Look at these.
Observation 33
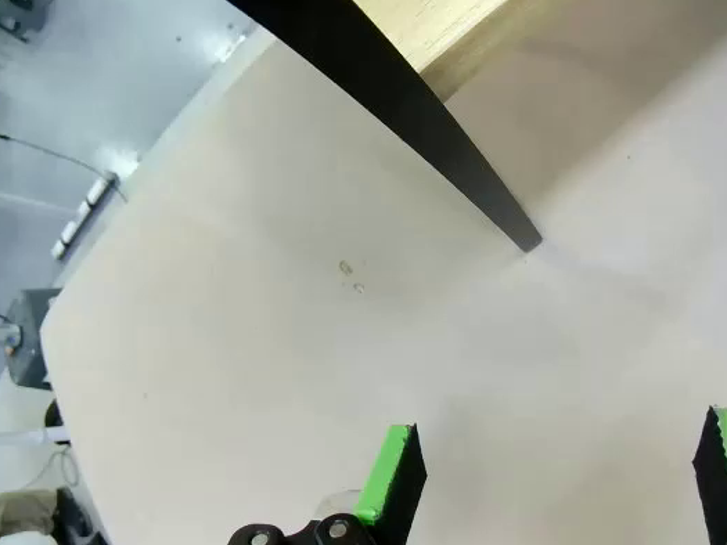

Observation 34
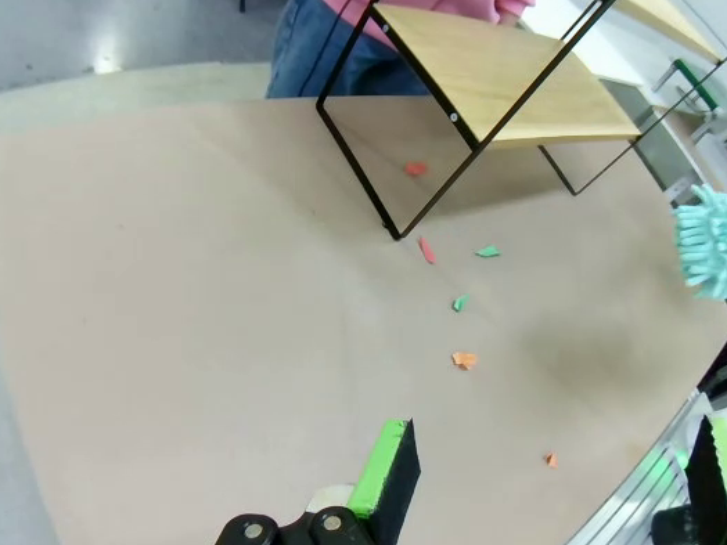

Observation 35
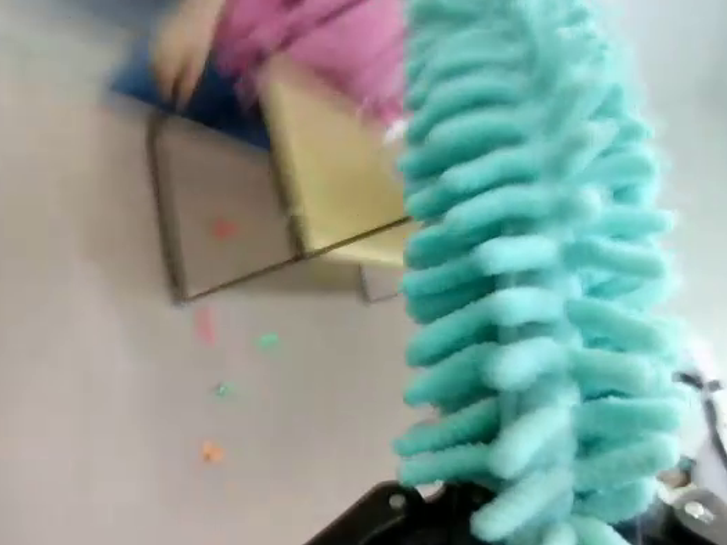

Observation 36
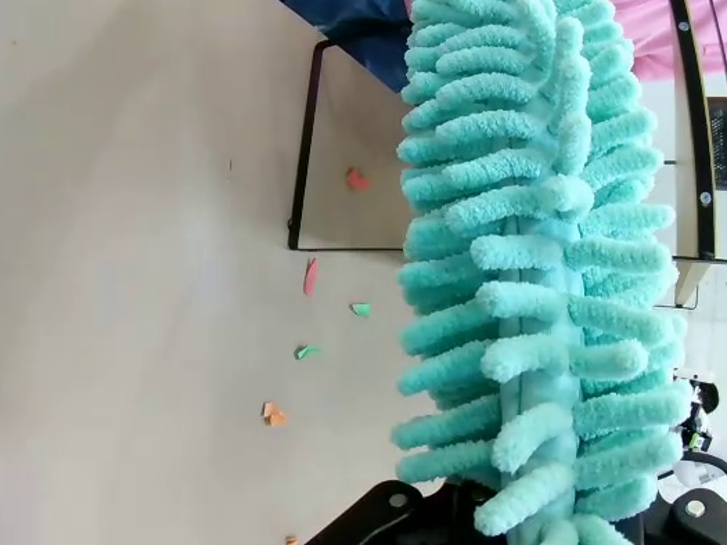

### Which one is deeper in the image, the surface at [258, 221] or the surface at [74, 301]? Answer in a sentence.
Between the surface at [74, 301] and the surface at [258, 221], the more distant from the lens is the surface at [258, 221].

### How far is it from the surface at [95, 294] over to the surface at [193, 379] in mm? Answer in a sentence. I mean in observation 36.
A straight line from the surface at [95, 294] to the surface at [193, 379] would be 126 millimeters long.

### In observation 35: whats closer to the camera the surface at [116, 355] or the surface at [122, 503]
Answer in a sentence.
Of the surface at [116, 355] and the surface at [122, 503], the one in front from the camera's view is the surface at [122, 503].

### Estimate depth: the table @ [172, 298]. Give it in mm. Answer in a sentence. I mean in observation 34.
The distance from the camera to the table @ [172, 298] is 423 millimeters.

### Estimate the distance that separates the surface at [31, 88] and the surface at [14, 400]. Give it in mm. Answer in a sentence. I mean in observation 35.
The real-world distance between the surface at [31, 88] and the surface at [14, 400] is approximately 318 millimeters.

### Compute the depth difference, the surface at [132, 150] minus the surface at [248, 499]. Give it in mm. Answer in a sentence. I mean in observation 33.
The depth gap between the surface at [248, 499] and the farther surface at [132, 150] is 1239 millimeters.

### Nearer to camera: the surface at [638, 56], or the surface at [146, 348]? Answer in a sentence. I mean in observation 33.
Of the surface at [638, 56] and the surface at [146, 348], the lower depth value goes to the surface at [638, 56].

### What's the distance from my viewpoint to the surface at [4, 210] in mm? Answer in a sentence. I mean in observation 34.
From where the picture was taken, the surface at [4, 210] is about 368 millimeters away.

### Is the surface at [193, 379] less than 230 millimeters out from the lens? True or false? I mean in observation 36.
False.

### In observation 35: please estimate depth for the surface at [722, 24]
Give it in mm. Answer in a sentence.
The distance between the lens and the surface at [722, 24] is 1765 millimeters.

